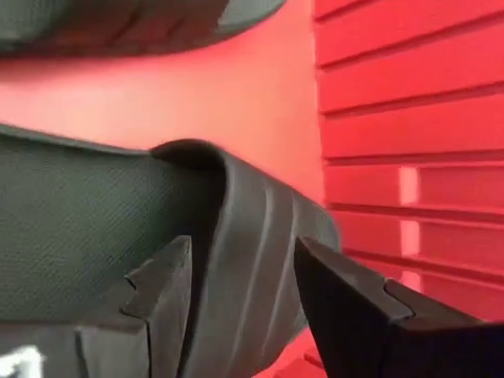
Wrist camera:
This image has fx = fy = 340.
Right or left: which way to slide the gripper toward the black slide located at (x=26, y=218)?
That's left.
Depth to the black slide located at (x=26, y=218), please. Give it in centimeters. Roughly is fine.
It's about 13 centimeters away.
